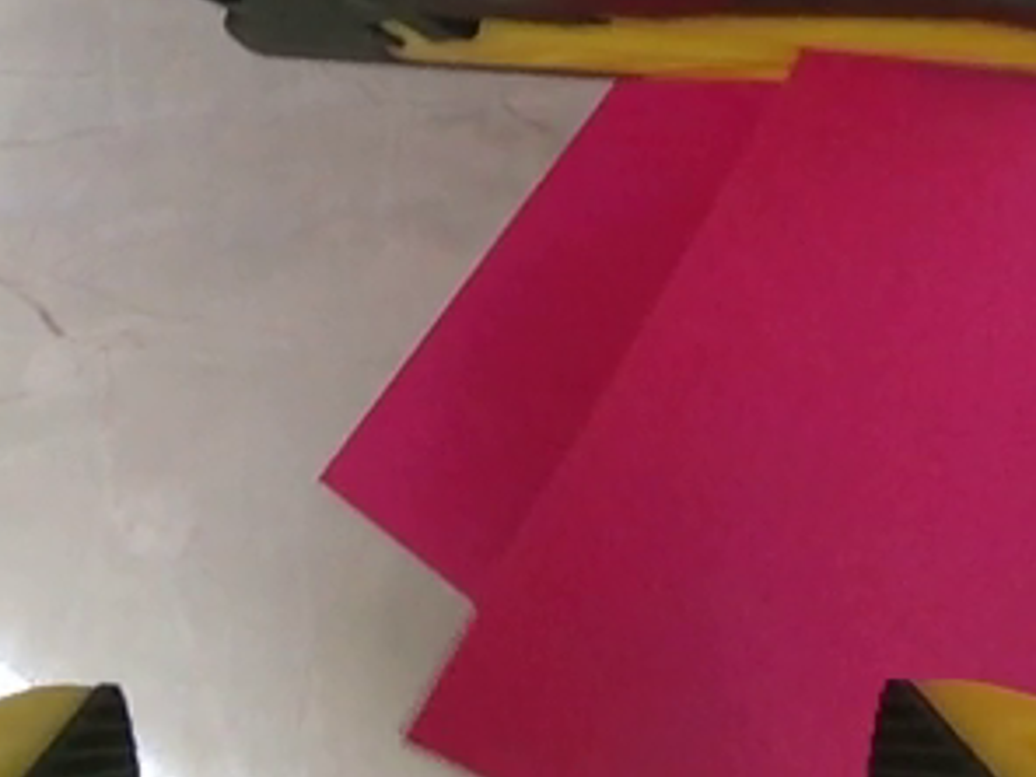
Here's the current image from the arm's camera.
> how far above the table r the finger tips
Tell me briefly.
The drop is 5.1 centimetres.
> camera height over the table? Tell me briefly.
The camera is at 14.7 centimetres.
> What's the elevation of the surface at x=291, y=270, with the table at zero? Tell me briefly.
It's 0.0 centimetres up.
